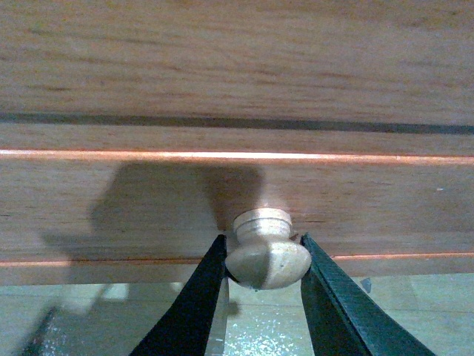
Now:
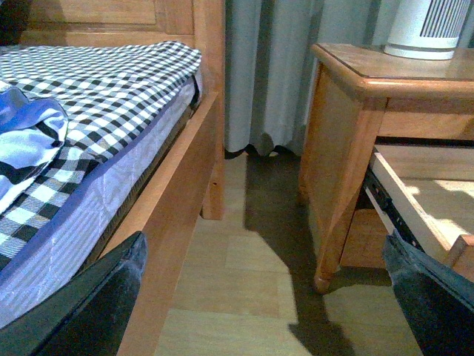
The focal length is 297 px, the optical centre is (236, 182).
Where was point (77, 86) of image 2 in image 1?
out of view
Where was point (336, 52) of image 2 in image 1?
out of view
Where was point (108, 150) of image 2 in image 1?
out of view
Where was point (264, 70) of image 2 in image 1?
out of view
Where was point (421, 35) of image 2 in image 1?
out of view
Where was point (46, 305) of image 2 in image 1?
on the gripper
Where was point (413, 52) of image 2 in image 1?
out of view
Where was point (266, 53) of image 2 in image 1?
out of view
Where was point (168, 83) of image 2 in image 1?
out of view
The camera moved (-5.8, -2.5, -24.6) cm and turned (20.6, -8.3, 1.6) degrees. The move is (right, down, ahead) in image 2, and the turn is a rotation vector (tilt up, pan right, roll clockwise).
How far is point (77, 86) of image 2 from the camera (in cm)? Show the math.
Match in image 1: out of view, so can't triangulate
Estimated depth: about 37.7 cm
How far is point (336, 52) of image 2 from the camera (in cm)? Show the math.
Match in image 1: out of view, so can't triangulate
Estimated depth: about 62.7 cm
